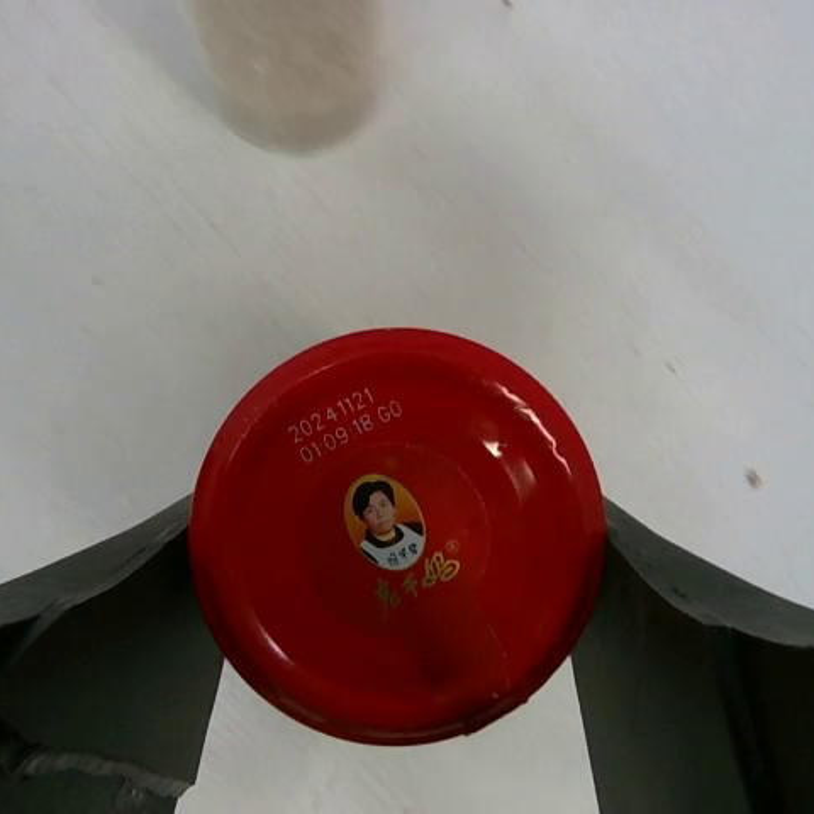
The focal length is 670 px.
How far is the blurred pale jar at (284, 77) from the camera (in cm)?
23.6
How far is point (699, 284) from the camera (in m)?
0.260
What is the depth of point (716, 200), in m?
0.262
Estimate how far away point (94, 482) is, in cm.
22.3
